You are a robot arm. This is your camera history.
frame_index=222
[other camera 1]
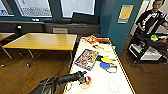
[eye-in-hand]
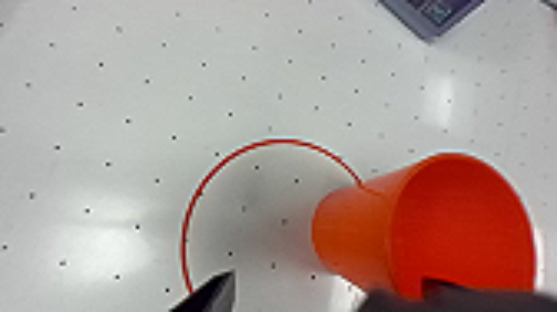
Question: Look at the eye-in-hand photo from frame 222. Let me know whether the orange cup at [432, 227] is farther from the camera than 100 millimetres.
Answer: Yes

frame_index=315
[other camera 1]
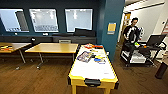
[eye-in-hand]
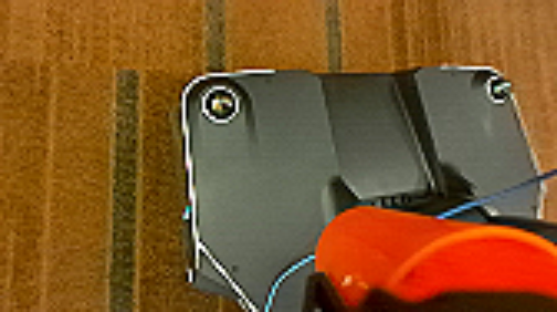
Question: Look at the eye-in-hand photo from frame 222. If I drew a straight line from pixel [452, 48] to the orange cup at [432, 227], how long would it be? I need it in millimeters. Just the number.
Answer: 165

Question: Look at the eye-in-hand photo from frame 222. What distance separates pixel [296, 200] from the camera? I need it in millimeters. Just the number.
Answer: 189

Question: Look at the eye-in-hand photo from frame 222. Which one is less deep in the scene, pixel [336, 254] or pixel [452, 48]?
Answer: pixel [336, 254]

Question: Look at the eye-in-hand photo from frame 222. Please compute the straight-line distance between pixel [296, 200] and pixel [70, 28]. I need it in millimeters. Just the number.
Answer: 165

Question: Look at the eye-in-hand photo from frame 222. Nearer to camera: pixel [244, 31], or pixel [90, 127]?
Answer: pixel [90, 127]

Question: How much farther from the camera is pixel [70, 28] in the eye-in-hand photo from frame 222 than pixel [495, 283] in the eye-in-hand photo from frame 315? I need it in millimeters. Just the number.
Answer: 38

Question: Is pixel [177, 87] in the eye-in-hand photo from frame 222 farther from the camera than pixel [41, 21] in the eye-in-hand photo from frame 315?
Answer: No

